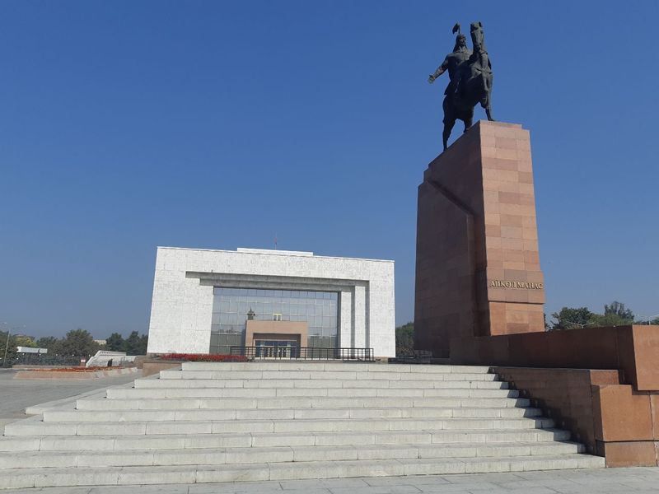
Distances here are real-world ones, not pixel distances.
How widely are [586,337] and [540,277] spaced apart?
14.5 feet

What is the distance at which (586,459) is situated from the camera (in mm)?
6613

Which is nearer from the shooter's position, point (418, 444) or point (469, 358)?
point (418, 444)

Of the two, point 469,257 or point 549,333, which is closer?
point 549,333

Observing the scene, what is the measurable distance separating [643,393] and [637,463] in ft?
3.28

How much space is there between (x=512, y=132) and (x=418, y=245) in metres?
4.90

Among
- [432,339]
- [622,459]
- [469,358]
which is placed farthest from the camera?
[432,339]

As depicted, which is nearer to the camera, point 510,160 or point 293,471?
point 293,471

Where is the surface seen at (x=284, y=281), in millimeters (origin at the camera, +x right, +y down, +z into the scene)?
(-3896, 3038, 40438)

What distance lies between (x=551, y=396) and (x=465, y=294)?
4.85 m

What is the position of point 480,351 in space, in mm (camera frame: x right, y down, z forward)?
(3678, 2555, 11336)

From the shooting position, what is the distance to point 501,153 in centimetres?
1302

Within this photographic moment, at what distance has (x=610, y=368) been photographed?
7379 millimetres

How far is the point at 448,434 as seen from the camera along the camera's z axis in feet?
23.1

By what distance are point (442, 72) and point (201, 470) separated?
14583 millimetres

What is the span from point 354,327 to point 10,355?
60924mm

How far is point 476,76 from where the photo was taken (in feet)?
46.5

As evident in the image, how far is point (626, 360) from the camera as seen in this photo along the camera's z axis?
7.09 m

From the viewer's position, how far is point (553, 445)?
693 cm

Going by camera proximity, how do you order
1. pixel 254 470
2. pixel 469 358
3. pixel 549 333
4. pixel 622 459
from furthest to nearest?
1. pixel 469 358
2. pixel 549 333
3. pixel 622 459
4. pixel 254 470

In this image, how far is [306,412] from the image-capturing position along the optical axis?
751cm

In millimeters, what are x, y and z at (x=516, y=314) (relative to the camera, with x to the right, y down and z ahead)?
(4773, 1710, 11867)

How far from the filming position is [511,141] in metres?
13.2
